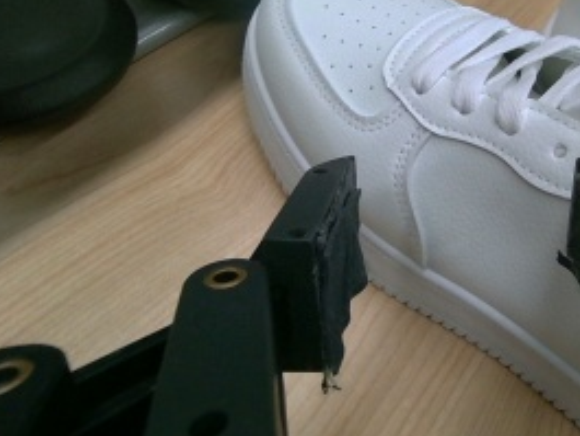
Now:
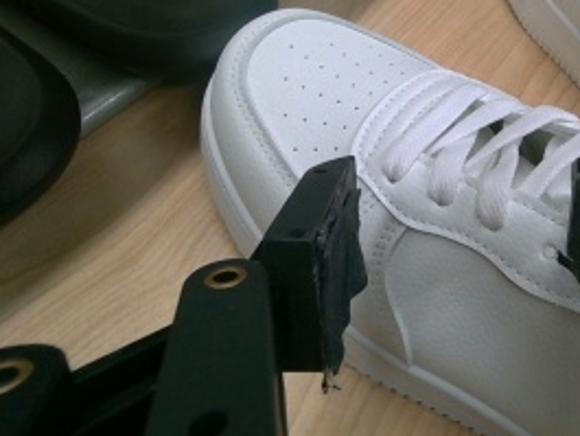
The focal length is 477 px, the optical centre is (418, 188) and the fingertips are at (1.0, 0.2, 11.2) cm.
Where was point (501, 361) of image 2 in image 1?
[509, 263]
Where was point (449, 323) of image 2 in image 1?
[464, 225]
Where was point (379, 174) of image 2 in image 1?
[408, 86]
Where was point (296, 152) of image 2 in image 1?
[333, 68]
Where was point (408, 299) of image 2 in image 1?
[427, 201]
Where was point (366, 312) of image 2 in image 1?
[388, 215]
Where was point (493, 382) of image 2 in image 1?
[502, 283]
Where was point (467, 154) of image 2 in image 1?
[489, 73]
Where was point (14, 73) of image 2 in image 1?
out of view
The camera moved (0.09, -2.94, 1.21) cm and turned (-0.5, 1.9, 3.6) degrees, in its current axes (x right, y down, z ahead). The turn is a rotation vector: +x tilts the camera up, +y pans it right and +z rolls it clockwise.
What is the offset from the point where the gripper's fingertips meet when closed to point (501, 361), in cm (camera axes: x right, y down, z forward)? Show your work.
Match in image 1: (509, 263)
Lens distortion: small
Corrected for the turn = (509, 263) rotated by (0.5, -1.9, -3.6) degrees = (497, 253)
Shift in y = 253 - 361 = -108 px
Pixels from centre = 253 - 188 = 65 px
Depth = (focal length × move down - pixels from centre × move ahead) / shift = (477 × (-2.94) - 65 × 1.21) / (-108) = (-1402.38 - 78.65) / (-108) = -1481.03 / (-108) = 13.7 cm
Right of the camera = (x - centre x) × depth / focal length = (501 - 418) × 13.7 / 477 = 2.4 cm
Down from the camera = (y - centre y) × depth / focal length = (361 - 188) × 13.7 / 477 = 5.0 cm
Offset = (right, down, depth) - fingertips = (2.4, 5.0, 13.7) - (1.0, 0.2, 11.2) = (1.4, 4.8, 2.5) cm
Between the fingers? no
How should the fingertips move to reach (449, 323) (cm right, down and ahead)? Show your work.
Match in image 1: (464, 225)
Lens distortion: small
Corrected for the turn = (464, 225) rotated by (0.5, -1.9, -3.6) degrees = (450, 218)
Shift in y = 218 - 323 = -105 px
Pixels from centre = 218 - 188 = 30 px
Depth = (focal length × move down - pixels from centre × move ahead) / shift = (477 × (-2.94) - 30 × 1.21) / (-105) = (-1402.38 - 36.3) / (-105) = -1438.68 / (-105) = 13.7 cm
Right of the camera = (x - centre x) × depth / focal length = (449 - 418) × 13.7 / 477 = 0.9 cm
Down from the camera = (y - centre y) × depth / focal length = (323 - 188) × 13.7 / 477 = 3.9 cm
Offset = (right, down, depth) - fingertips = (0.9, 3.9, 13.7) - (1.0, 0.2, 11.2) = (-0.1, 3.7, 2.5) cm
Between the fingers? no
